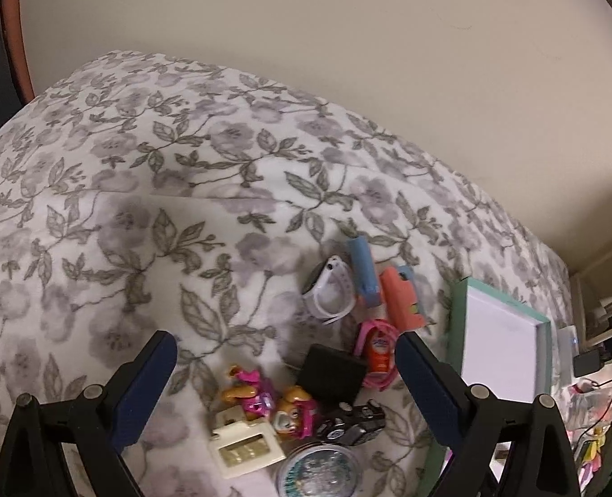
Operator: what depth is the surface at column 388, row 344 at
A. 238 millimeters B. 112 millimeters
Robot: A. 238 millimeters
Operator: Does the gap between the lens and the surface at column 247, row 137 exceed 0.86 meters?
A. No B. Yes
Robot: A. No
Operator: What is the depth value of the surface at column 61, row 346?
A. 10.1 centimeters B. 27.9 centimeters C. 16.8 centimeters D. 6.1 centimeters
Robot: C. 16.8 centimeters
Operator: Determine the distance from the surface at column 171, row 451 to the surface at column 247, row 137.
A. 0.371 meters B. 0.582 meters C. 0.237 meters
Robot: A. 0.371 meters
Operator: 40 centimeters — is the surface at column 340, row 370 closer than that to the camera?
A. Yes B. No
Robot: A. Yes
